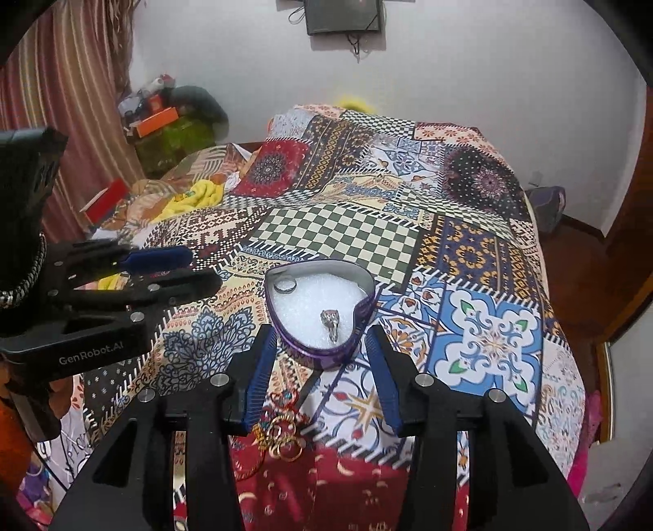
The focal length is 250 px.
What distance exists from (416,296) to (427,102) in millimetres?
1355

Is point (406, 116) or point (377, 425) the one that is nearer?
point (377, 425)

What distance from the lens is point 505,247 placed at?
0.290 m

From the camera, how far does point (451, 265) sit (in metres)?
0.272

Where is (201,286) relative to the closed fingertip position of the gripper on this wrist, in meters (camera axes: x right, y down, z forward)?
(-0.072, -0.027, 0.013)

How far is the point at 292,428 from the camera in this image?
0.159m

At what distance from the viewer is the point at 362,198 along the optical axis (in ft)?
1.195

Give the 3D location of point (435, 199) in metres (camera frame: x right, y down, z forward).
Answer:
(0.250, -0.151, 0.483)

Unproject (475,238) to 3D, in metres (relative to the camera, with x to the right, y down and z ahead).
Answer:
(0.220, -0.045, 0.302)

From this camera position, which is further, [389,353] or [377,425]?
[377,425]

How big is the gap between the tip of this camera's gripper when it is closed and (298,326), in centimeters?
7.4

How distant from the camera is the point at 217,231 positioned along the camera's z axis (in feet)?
1.133

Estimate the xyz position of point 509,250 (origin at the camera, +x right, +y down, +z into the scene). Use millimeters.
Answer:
(273, -27, 284)

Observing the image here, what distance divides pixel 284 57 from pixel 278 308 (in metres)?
1.561

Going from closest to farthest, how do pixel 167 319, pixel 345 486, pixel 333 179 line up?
pixel 345 486 < pixel 167 319 < pixel 333 179

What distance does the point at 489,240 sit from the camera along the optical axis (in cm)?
30.0

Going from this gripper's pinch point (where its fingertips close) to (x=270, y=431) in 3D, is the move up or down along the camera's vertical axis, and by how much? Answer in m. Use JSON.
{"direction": "down", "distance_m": 0.083}

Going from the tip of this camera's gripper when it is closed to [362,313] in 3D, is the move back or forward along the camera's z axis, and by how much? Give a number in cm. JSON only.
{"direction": "forward", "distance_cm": 8.6}

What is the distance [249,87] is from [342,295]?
5.458ft

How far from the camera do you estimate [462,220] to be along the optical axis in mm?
326

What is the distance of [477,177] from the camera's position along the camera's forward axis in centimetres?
52.8

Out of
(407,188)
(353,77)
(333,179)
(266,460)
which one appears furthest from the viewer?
(353,77)

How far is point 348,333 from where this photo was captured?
18.8 centimetres

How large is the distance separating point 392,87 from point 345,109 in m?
0.639

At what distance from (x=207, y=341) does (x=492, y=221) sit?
1.523 ft

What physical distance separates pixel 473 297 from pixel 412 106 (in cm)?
134.4

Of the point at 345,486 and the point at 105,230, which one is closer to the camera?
the point at 345,486
